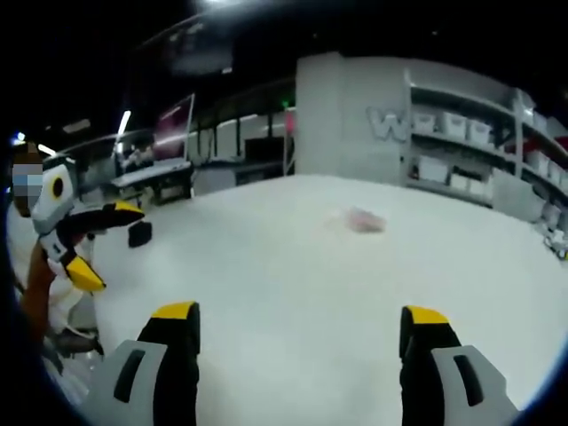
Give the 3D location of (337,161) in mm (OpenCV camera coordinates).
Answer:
(510, -710, 2102)

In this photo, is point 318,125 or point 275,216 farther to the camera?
point 318,125

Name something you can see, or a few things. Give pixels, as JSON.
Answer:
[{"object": "bag", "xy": [363, 220]}]

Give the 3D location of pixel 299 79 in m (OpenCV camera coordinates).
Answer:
(0.063, -1.896, 1.976)

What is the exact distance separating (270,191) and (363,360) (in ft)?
1.86

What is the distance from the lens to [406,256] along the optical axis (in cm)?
23.5

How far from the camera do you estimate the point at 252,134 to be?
2857mm

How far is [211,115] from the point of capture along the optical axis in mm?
3085

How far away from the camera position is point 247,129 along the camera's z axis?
113.06 inches

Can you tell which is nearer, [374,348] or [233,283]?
[374,348]

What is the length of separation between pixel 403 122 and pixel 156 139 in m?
2.19

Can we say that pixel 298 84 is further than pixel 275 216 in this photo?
Yes

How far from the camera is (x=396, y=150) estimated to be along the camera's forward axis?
5.583 feet

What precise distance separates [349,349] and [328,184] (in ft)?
2.39

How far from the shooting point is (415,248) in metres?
0.26

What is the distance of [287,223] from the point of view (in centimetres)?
34.7

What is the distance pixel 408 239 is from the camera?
0.942 feet

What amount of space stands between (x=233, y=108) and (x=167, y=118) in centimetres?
301.8
